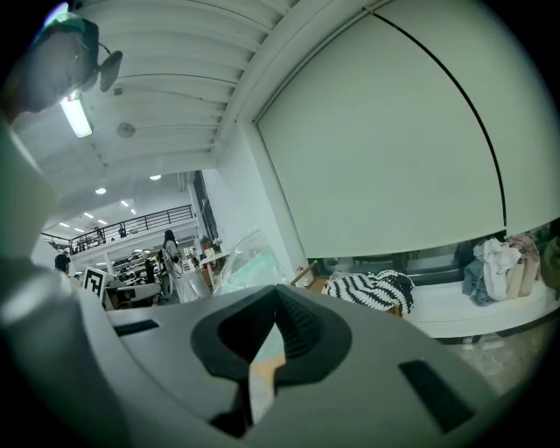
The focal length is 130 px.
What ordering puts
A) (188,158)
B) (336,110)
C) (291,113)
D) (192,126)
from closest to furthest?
(336,110), (291,113), (192,126), (188,158)

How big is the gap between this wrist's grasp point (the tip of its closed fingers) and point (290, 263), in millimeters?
1358

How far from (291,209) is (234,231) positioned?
137.2 cm

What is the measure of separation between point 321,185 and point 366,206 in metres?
0.417

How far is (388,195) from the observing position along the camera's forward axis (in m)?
0.751

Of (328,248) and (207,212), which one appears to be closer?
(328,248)

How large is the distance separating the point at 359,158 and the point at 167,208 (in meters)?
8.087

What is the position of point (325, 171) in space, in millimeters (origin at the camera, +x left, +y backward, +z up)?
(-397, -1064, 433)

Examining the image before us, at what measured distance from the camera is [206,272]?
2.223 m

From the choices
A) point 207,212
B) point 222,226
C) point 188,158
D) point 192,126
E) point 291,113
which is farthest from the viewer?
point 207,212

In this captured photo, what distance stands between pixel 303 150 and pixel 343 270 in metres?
1.542

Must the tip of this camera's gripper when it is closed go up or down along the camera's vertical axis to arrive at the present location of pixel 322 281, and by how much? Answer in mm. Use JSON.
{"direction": "down", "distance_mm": 447}

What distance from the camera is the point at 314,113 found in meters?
0.944

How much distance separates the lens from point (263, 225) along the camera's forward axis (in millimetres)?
1603

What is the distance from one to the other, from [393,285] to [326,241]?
0.741m

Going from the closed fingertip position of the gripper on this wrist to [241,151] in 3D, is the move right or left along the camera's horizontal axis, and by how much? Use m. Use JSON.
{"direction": "left", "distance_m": 0.477}

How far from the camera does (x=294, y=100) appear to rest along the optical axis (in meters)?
1.025

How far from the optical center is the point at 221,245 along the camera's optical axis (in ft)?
7.274

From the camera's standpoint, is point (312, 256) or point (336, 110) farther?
point (312, 256)

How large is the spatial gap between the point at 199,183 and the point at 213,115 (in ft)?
13.877

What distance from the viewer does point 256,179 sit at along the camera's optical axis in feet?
4.799

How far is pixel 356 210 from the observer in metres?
0.953

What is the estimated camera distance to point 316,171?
1.125m

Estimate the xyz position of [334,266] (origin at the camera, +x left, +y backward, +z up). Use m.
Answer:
(-0.809, -1.786, -0.638)

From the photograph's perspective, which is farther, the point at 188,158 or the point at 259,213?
the point at 188,158

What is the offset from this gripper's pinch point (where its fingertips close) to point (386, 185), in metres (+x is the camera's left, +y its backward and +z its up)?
(-0.740, -0.636, 0.308)

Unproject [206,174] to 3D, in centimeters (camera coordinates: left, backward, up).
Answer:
(180.2, -300.0, 120.3)
